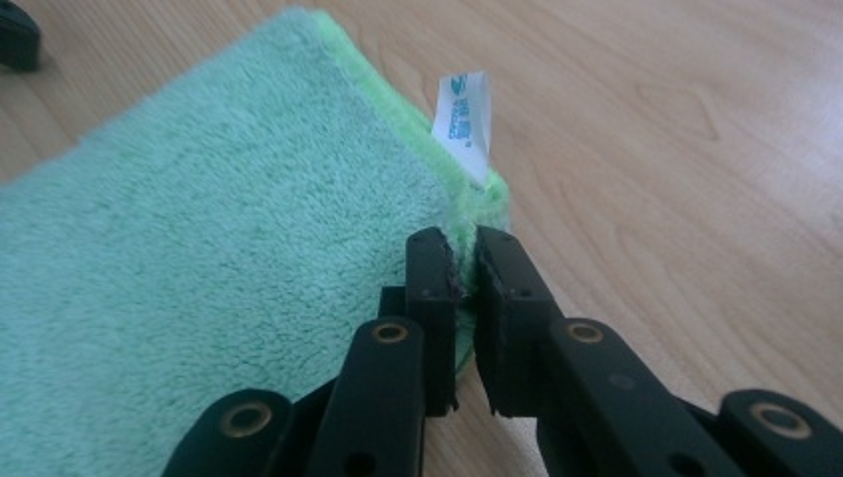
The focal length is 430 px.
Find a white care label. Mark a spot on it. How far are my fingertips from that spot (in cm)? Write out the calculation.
Where the fingertips would meet: pixel (454, 263), depth ≈ 11.2 cm
White care label: pixel (464, 104), depth ≈ 12.8 cm
Forward = object depth - fingertip depth = 12.8 - 11.2 = 1.6 cm
Right of the fingertips ≈ 0.4 cm
Down from the fingertips ≈ -4.6 cm
Total distance = √(forward² + right² + down²) = √(1.6² + 0.4² + (-4.6)²) = 4.9 cm
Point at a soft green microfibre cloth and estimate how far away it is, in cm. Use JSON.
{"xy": [203, 237], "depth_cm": 10.6}
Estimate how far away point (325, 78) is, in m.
0.143
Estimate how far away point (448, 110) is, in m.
0.127
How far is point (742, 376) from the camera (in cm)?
10.8
